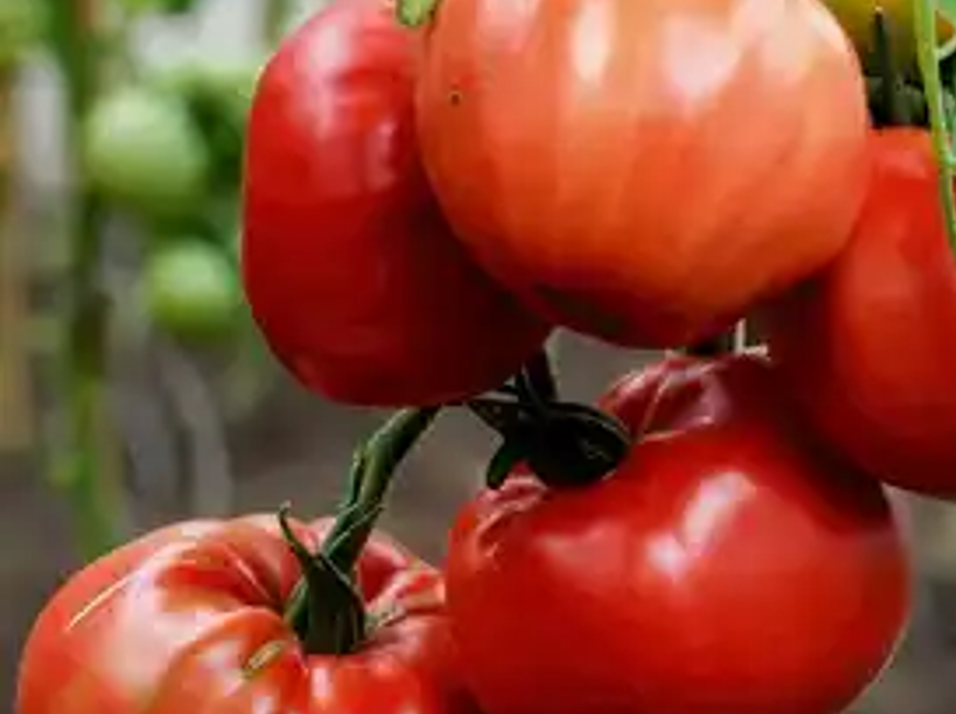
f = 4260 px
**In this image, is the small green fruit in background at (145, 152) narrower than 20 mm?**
no

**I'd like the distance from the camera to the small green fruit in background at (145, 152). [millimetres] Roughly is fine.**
1461 mm

